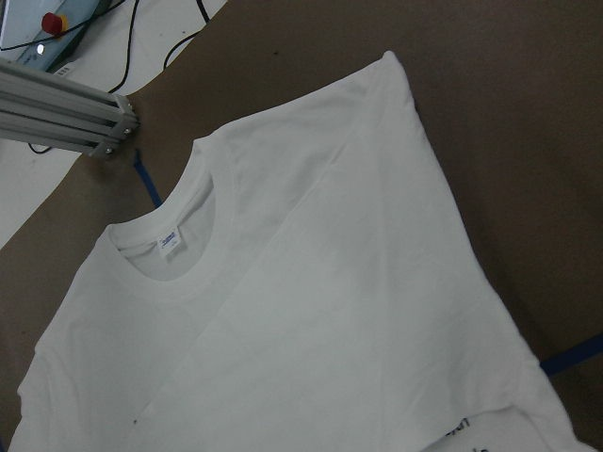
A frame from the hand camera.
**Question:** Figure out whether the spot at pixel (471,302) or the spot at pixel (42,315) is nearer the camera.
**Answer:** spot at pixel (471,302)

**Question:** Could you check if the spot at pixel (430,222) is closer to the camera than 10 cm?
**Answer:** No

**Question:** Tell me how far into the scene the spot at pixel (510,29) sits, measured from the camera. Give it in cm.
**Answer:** 30

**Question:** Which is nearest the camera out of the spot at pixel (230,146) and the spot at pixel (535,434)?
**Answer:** spot at pixel (535,434)

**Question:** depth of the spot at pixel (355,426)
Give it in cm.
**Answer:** 34

